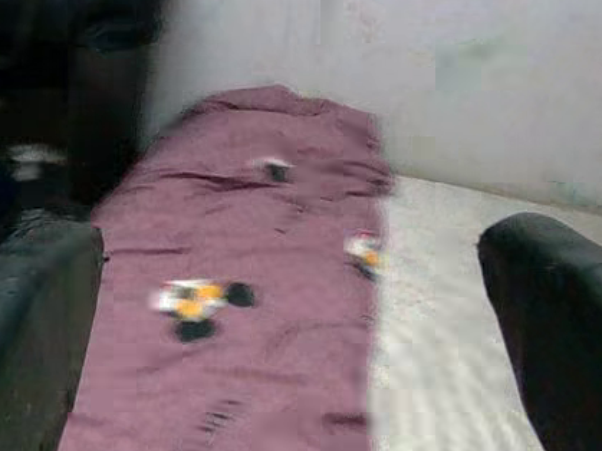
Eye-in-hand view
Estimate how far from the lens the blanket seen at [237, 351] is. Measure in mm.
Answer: 650mm.
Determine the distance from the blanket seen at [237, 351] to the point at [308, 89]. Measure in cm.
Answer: 76.8cm.
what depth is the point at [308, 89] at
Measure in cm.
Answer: 127.7cm.
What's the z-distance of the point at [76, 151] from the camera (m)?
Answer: 1.030m.
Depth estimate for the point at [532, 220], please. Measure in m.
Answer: 0.097m.
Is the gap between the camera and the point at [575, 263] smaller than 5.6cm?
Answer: No.
